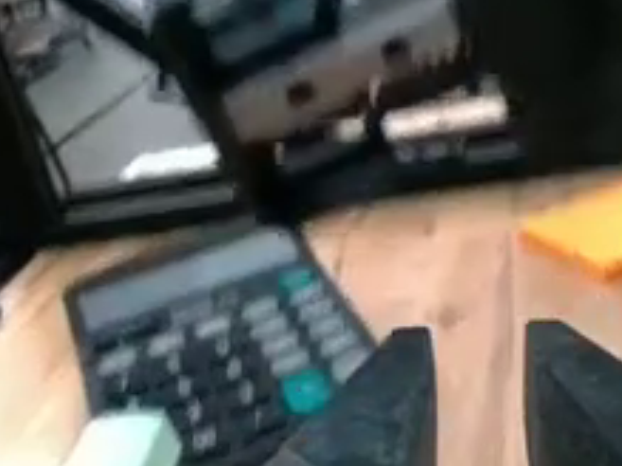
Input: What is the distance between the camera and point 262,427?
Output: 13.9 in
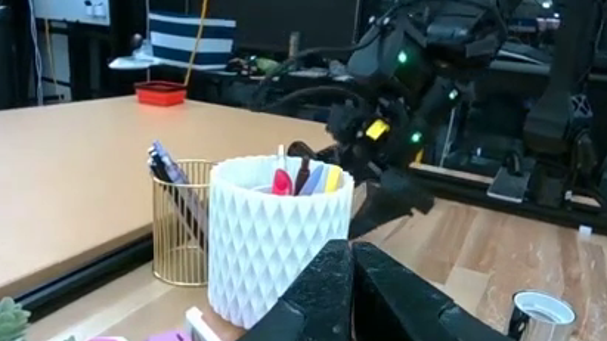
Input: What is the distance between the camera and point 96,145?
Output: 35.0 in
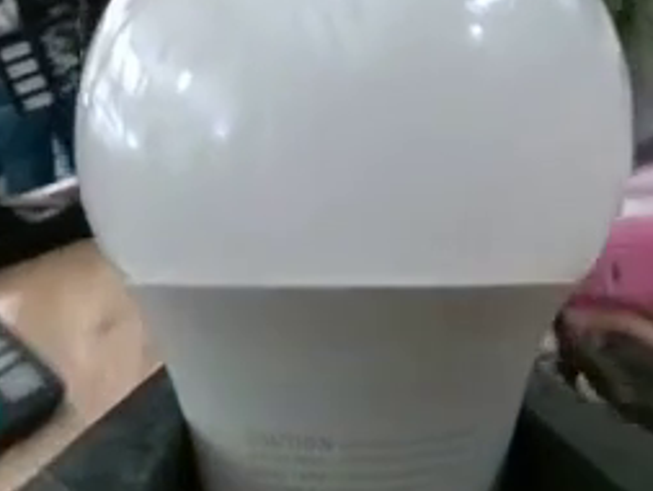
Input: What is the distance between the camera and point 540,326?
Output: 3.2 in
